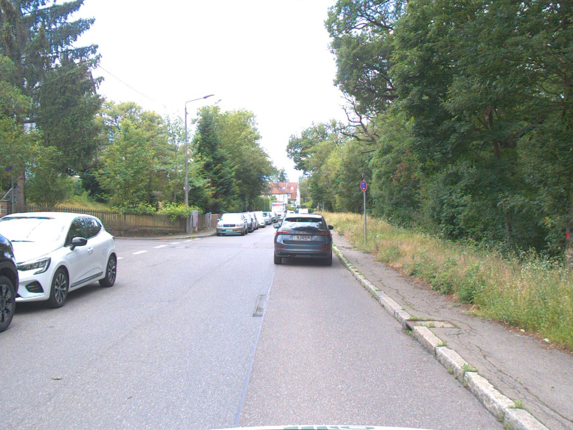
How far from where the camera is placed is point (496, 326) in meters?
7.67

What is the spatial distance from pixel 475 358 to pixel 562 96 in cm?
895

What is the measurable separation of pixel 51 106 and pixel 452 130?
17810 millimetres

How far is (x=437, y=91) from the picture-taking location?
19.3 m

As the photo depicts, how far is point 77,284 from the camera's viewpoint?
9923 millimetres

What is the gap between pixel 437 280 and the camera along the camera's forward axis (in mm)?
11229

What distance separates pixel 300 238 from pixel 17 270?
9.33m

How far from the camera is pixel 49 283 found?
8.73 m

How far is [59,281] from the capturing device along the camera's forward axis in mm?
9064

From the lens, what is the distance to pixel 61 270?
360 inches

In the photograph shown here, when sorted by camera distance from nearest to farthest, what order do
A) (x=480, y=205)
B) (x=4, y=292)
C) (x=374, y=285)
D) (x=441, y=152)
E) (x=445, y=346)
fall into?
(x=445, y=346) → (x=4, y=292) → (x=374, y=285) → (x=441, y=152) → (x=480, y=205)

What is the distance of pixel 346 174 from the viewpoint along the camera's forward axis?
205 feet

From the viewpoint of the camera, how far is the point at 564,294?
7.68 metres

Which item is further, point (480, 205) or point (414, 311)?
point (480, 205)

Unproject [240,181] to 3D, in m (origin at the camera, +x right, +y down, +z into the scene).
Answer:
(-5.15, -3.55, 64.98)

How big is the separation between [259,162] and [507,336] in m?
63.3

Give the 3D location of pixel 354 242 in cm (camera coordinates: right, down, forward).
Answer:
(312, 122, 2648)

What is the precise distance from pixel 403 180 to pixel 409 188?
255 cm

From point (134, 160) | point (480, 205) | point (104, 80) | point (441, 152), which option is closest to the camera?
point (441, 152)

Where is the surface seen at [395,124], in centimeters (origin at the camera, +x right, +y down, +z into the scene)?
(842, -662, 4425)

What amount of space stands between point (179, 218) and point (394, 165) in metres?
16.7

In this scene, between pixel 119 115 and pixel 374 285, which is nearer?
pixel 374 285
